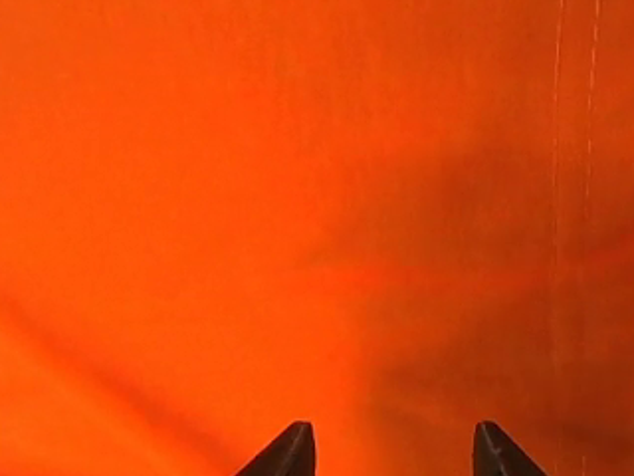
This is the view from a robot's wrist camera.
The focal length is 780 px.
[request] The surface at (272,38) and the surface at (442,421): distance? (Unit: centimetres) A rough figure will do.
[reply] 9 centimetres
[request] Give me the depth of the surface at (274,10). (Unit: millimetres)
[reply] 153 millimetres
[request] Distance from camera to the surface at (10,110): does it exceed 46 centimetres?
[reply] No
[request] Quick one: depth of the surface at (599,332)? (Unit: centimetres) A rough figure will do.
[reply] 14 centimetres
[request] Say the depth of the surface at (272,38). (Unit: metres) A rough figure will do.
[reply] 0.16 metres
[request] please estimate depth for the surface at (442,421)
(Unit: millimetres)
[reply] 166 millimetres
